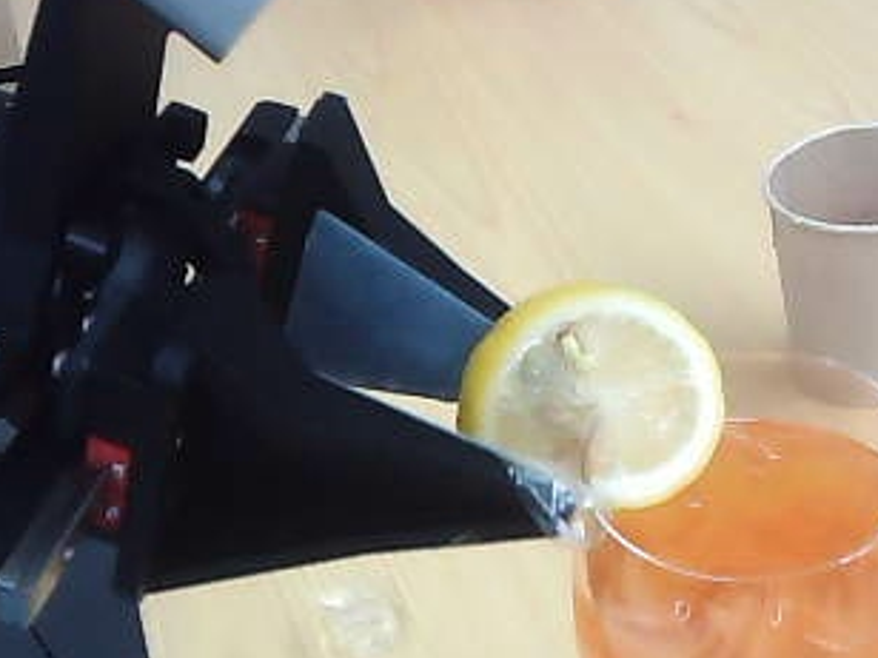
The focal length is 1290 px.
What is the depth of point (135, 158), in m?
0.232
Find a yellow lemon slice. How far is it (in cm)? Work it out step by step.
Location: (600, 391)
Edge pixels: (495, 325), (712, 457)
Apparent size = √((712 − 495)² + (457 − 325)²) = 254 px
Real size ≈ 4.9 cm
Depth = focal length × real size / apparent size = 1290 × 4.9 / 254 = 24.9 cm
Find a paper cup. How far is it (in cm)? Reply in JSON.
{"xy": [868, 240], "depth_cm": 46.8}
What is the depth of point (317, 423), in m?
0.222
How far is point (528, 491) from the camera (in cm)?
23.8
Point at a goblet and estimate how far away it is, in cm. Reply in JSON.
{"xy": [759, 591], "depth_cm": 23.3}
